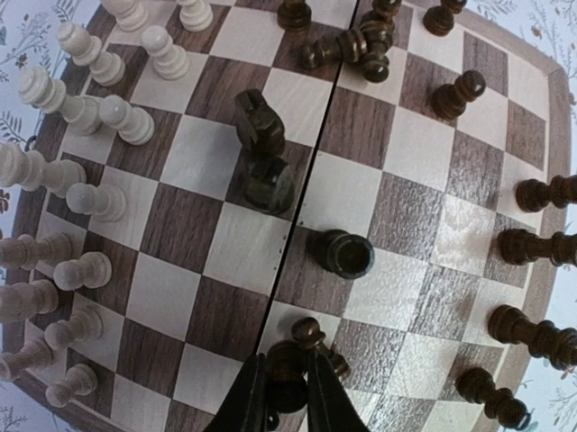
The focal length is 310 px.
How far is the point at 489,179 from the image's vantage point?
120 mm

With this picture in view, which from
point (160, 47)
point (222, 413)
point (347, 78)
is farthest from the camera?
point (347, 78)

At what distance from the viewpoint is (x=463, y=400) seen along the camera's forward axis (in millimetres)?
113

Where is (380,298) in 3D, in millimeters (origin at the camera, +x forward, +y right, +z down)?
(116, 38, 35)

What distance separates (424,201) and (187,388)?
0.129 metres

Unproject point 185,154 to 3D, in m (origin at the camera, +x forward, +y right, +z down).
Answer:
(0.121, -0.041, -0.024)

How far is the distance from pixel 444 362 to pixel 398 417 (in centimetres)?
3.3

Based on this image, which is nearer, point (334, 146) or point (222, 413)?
point (222, 413)

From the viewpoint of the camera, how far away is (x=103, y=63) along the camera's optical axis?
0.362ft

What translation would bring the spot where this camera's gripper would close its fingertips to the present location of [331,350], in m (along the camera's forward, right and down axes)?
(0.021, 0.018, 0.004)

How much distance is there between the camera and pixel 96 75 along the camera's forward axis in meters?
0.114

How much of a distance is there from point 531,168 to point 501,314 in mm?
74

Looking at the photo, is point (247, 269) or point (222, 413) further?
point (247, 269)

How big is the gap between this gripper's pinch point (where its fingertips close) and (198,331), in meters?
0.042

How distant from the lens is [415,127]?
0.121 meters

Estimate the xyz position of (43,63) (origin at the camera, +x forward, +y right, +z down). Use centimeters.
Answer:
(15.2, -17.0, -10.4)

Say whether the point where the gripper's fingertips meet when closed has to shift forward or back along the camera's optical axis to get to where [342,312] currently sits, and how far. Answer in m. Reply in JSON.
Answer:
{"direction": "forward", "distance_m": 0.022}

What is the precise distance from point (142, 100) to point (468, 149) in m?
0.149

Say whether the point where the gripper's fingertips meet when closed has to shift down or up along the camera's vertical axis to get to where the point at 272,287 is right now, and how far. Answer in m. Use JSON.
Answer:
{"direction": "up", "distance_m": 0.022}

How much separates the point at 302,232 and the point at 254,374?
0.058m

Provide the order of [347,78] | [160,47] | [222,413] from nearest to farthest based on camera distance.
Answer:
[222,413] → [160,47] → [347,78]

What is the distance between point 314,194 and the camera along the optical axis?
4.67 inches

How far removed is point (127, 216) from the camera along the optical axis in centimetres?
11.9

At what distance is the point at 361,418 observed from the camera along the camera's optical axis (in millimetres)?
113

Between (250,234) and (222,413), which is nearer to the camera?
(222,413)

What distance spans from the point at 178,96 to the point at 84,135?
0.051 metres

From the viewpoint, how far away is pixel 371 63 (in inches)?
4.20
